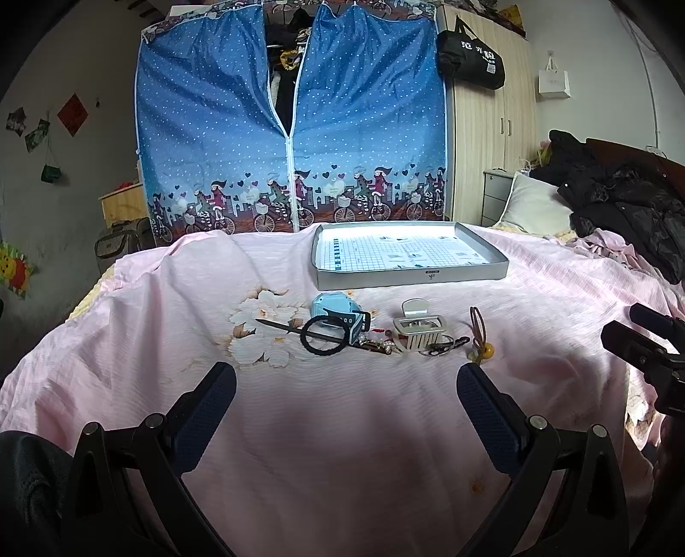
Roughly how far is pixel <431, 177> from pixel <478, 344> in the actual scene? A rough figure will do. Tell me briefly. Somewhere around 1160 millimetres.
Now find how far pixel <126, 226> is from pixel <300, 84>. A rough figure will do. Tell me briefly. Roughly 1162 millimetres.
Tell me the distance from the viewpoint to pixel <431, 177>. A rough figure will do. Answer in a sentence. It's 1197 millimetres away.
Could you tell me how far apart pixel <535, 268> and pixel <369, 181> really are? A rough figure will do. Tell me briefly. ~873 millimetres
